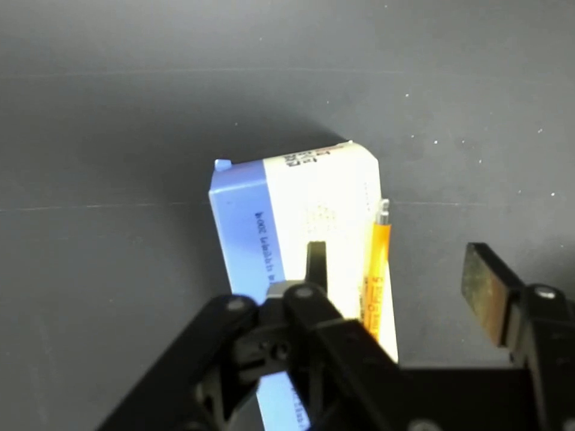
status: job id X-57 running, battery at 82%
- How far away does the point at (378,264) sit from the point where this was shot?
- 205 millimetres.
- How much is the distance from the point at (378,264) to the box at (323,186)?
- 47 millimetres.
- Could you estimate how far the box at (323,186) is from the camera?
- 191 millimetres.
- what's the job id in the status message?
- it's X-57
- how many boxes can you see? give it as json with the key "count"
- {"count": 1}
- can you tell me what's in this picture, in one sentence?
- a black gripper is over a blue and white box with a slim orange item along its right side, all on a dark scuffed surface.
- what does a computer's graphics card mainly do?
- it works out the images that get shown on the screen.
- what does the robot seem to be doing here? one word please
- grasping
